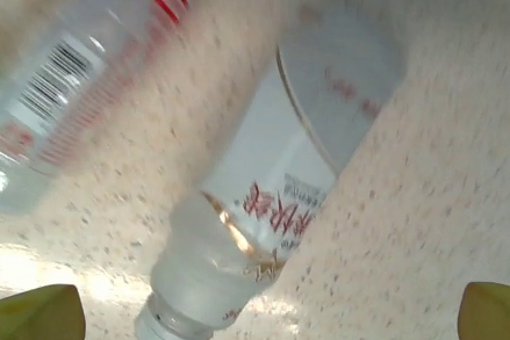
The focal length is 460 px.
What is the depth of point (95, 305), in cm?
27.7
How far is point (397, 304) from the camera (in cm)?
28.9
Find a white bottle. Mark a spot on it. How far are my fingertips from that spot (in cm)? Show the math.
Where the fingertips would meet: pixel (271, 308), depth ≈ 9.3 cm
White bottle: pixel (0, 157), depth ≈ 21.1 cm
Ahead = object depth − fingertip depth = 21.1 − 9.3 = 11.8 cm
Right of the fingertips ≈ -12.4 cm
Down from the fingertips ≈ -2.6 cm
Total distance = √(ahead² + right² + down²) = √(11.8² + (-12.4)² + (-2.6)²) = 17.3 cm
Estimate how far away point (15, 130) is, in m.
0.209
